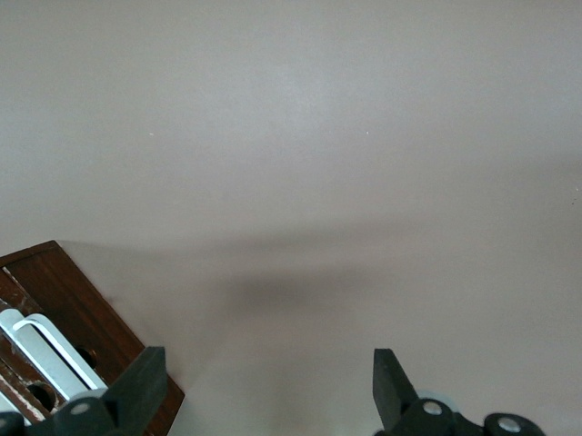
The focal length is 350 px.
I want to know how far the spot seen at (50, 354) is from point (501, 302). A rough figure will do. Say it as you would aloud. Sixty-eight centimetres.
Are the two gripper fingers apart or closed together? The two gripper fingers are wide apart.
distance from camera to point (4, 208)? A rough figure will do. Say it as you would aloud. Fifty-seven centimetres.
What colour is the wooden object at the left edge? Dark reddish brown
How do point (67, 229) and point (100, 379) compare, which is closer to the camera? Point (100, 379).
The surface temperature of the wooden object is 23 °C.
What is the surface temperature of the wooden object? The surface temperature of the wooden object is 23 °C.
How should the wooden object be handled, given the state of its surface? Grip gently, avoiding the worn, chipped areas.
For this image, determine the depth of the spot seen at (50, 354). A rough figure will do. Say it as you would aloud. Forty-four centimetres.
